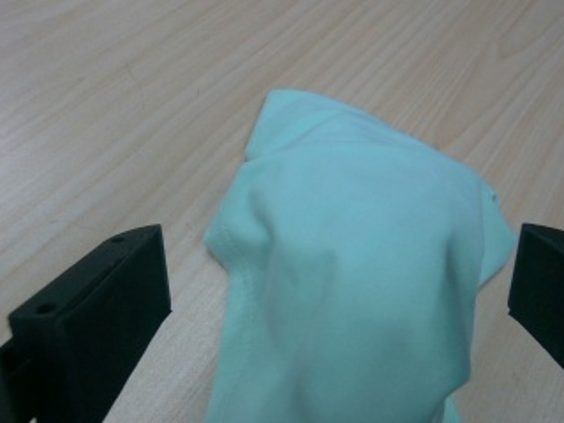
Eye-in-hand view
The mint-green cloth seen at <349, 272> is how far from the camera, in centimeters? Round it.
approx. 10 centimeters

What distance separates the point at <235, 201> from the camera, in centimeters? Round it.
approx. 15 centimeters

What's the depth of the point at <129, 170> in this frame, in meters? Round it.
approx. 0.19 meters

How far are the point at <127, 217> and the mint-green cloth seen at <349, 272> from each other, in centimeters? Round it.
approx. 12 centimeters

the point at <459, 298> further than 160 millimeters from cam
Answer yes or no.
no

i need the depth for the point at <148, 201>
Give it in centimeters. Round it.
approx. 18 centimeters

